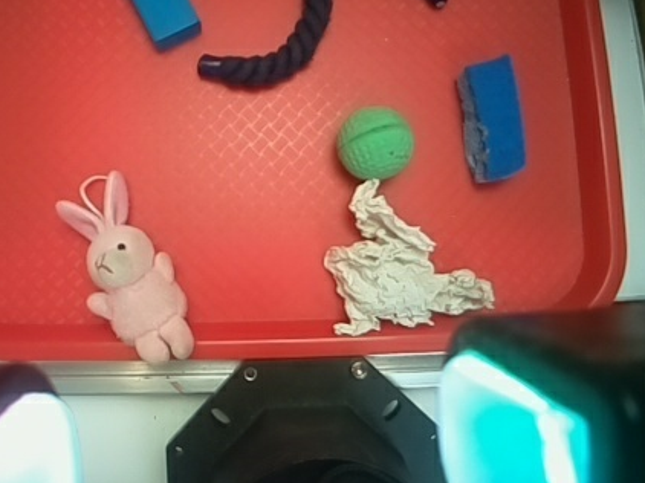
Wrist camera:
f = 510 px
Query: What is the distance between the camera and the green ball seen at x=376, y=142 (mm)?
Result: Somewhere near 263 millimetres.
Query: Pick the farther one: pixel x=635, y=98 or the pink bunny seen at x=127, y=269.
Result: The farther one is pixel x=635, y=98.
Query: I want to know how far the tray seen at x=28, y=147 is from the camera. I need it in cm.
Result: Approximately 26.6 centimetres.
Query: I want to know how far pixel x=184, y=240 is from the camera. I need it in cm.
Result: Looks like 27.5 centimetres.
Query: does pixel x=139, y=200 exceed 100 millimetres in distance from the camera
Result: yes
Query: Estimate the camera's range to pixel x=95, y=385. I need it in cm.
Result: 27.1 centimetres.
